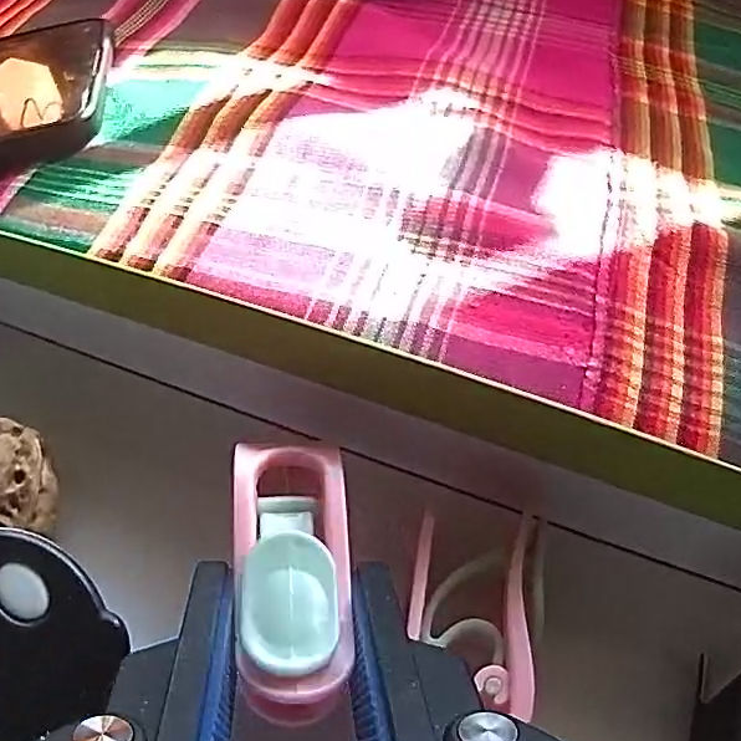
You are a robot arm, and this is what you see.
depth of the pink-and-mint clip at pixel (291, 527)
[a] 12.1 cm
[b] 5.8 cm
[c] 25.3 cm
[d] 2.8 cm
=> [a]
Ignore everything else; how wide is the pink-and-mint clip at pixel (291, 527)? Report lengths in centimeters.
=> 1.7 cm
What is the longest measurement of the pink-and-mint clip at pixel (291, 527)?
[a] 0.6 cm
[b] 4.4 cm
[c] 1.2 cm
[d] 2.3 cm
=> [b]
